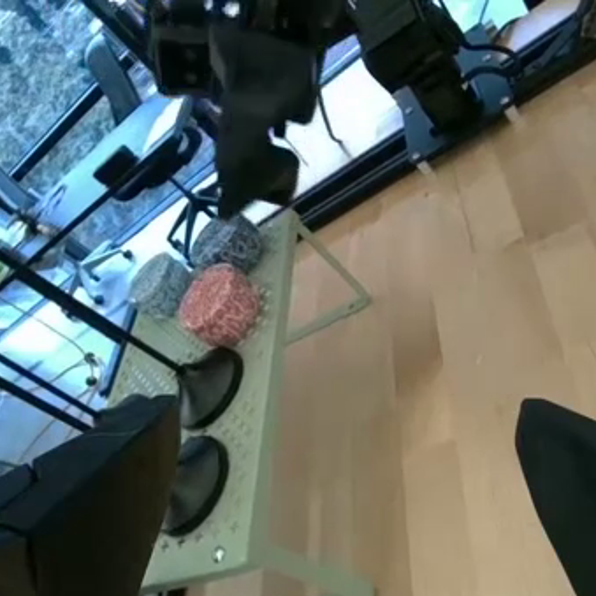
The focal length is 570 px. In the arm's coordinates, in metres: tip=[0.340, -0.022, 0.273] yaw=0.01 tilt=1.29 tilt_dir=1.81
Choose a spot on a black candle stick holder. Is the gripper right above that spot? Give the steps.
Black candle stick holder: at (208, 378)
Going straight down, the gripper lands: below the image
Offset right in the image ≈ -0.194 m
Offset up in the image ≈ 0.222 m
Image right, in the arm's axes = (cos(yaw), sin(yaw)) = (cos(0.01), sin(0.01)) = (1.000, 0.010)
Image up, in the arm's axes = (-sin(yaw), cos(yaw)) = (-0.010, 1.000)
Move = offset right × image right + offset up × image up = -0.194 × (1.000, 0.010) + 0.222 × (-0.010, 1.000) = (-0.196, 0.220) m
New position = tip + move = (0.340, -0.022) + (-0.196, 0.220) = (0.144, 0.198) m
Length of the move = √((-0.196)² + 0.220²) = 0.295 m
Lined up (within 0.02 m)? 0.295 ≥ 0.02, so no
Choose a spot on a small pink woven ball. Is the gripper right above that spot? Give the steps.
Small pink woven ball: at (220, 308)
Going straight down, the gripper lands: below the image
Offset right in the image ≈ -0.164 m
Offset up in the image ≈ 0.259 m
Image right, in the arm's axes = (cos(yaw), sin(yaw)) = (cos(0.01), sin(0.01)) = (1.000, 0.010)
Image up, in the arm's axes = (-sin(yaw), cos(yaw)) = (-0.010, 1.000)
Move = offset right × image right + offset up × image up = -0.164 × (1.000, 0.010) + 0.259 × (-0.010, 1.000) = (-0.167, 0.257) m
New position = tip + move = (0.340, -0.022) + (-0.167, 0.257) = (0.173, 0.235) m
Length of the move = √((-0.167)² + 0.257²) = 0.306 m
Lined up (within 0.02 m)? 0.306 ≥ 0.02, so no
